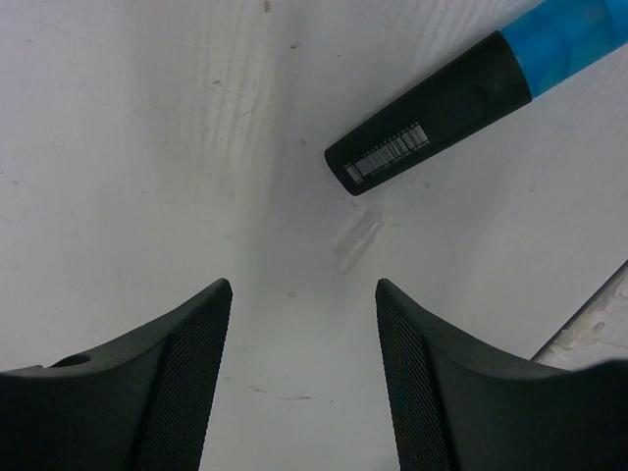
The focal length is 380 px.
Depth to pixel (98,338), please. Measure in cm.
Approximately 23.9 cm.

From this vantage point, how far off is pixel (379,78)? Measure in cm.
Maybe 14.1 cm.

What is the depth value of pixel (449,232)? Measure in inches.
I'd estimate 7.0 in.

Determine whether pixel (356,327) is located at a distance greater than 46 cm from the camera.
no

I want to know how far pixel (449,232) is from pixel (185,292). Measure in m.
Around 0.143 m.

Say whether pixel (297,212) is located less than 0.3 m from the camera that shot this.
yes

